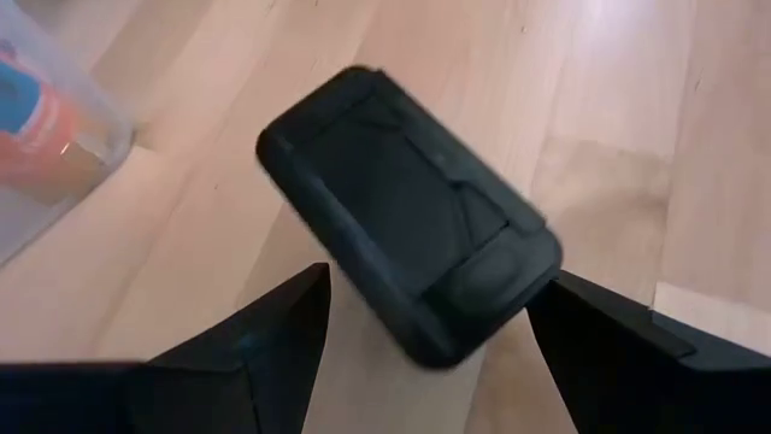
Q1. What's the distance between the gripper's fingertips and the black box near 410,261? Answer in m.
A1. 0.043 meters

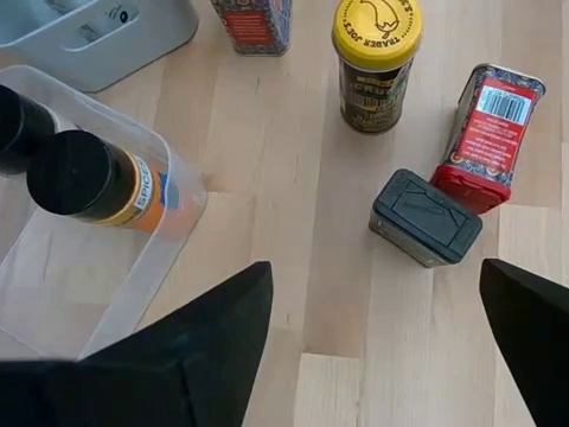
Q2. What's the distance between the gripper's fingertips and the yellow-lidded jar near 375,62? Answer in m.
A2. 0.140 meters

